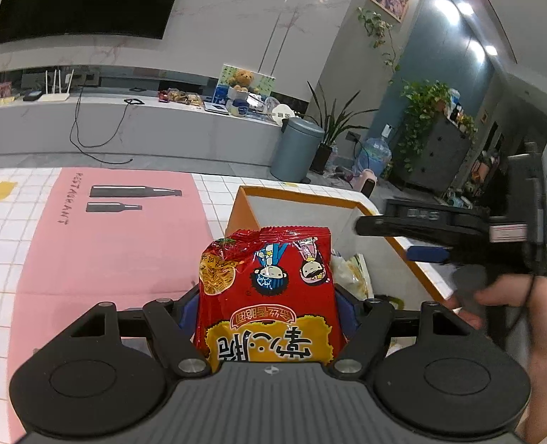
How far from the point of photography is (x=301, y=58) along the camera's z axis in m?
1.655

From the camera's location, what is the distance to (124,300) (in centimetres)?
26.4

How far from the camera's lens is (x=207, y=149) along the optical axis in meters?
1.555

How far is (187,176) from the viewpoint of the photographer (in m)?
0.539

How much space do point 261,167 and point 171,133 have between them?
654 millimetres

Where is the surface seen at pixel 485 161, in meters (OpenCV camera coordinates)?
(3.872, -1.129, 3.617)

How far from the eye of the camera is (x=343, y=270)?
0.331m

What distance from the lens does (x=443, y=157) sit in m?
2.568

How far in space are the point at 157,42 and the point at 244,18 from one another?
559mm

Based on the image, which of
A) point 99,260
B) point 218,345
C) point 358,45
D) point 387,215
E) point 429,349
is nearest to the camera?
point 429,349

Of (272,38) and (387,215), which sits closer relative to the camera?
(387,215)

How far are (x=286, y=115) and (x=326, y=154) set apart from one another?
0.487 metres

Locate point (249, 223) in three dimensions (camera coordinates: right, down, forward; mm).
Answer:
(-27, 1, 295)

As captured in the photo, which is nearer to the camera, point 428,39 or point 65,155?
point 65,155

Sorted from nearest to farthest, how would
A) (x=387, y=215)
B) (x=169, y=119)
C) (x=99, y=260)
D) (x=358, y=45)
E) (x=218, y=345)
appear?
(x=218, y=345) < (x=387, y=215) < (x=99, y=260) < (x=169, y=119) < (x=358, y=45)

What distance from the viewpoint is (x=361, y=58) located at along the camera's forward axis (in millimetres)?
1797

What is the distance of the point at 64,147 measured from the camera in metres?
1.114

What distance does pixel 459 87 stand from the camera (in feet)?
7.729

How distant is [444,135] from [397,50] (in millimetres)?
1071

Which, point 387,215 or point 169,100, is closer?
point 387,215

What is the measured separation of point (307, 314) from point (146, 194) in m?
0.411

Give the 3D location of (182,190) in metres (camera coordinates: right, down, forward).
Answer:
(-0.174, -0.061, 0.487)

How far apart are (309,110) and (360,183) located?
0.714 meters
